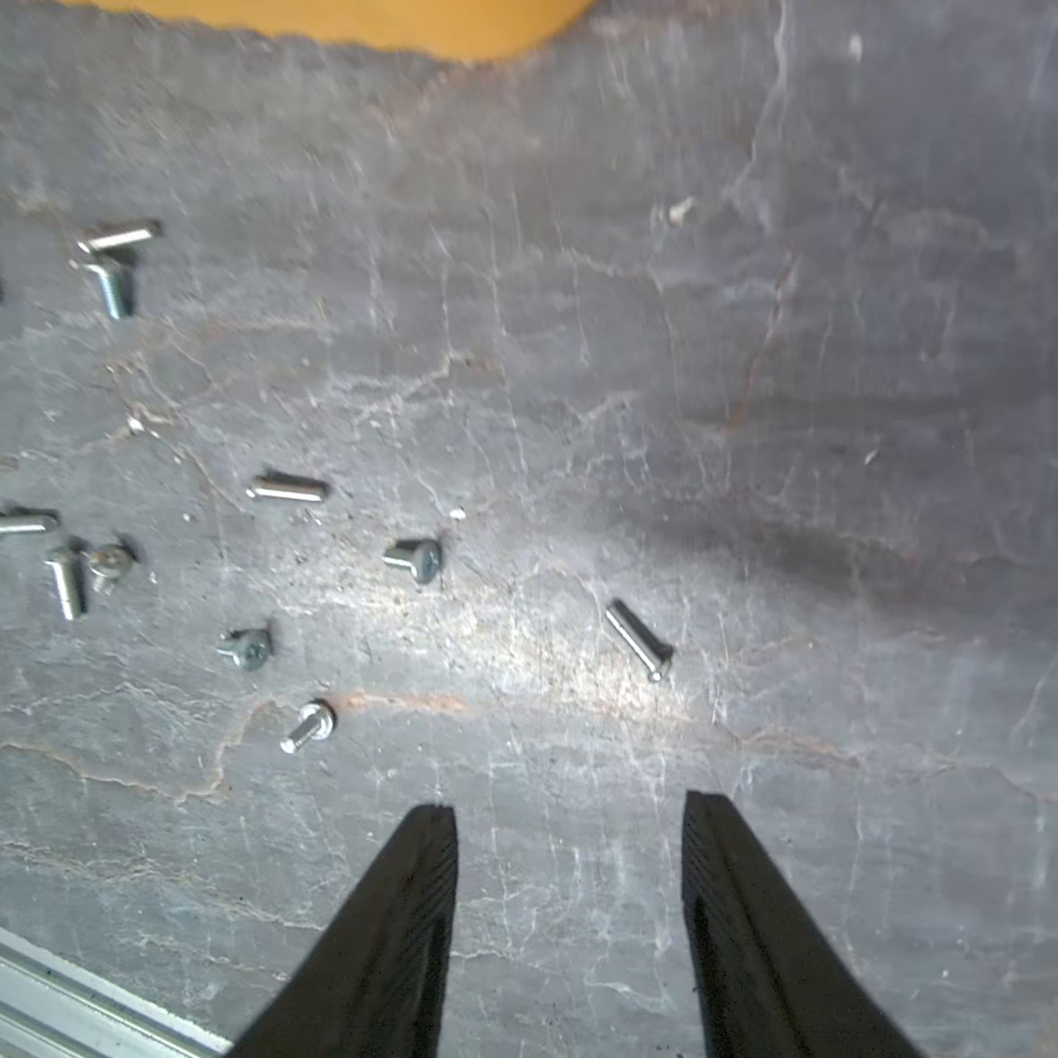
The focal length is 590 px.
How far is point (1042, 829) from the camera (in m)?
0.155
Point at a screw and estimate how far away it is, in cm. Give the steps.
Pixel: (655, 655)
Edges: (615, 600), (666, 673)
Size in pixels = √((666 − 615)² + (673 − 600)²) = 89 px
Real size ≈ 2.4 cm
Distance = focal length × real size / size in pixels = 590 × 2.4 / 89 = 15.9 cm
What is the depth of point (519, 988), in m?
0.197
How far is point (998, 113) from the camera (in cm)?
13.0
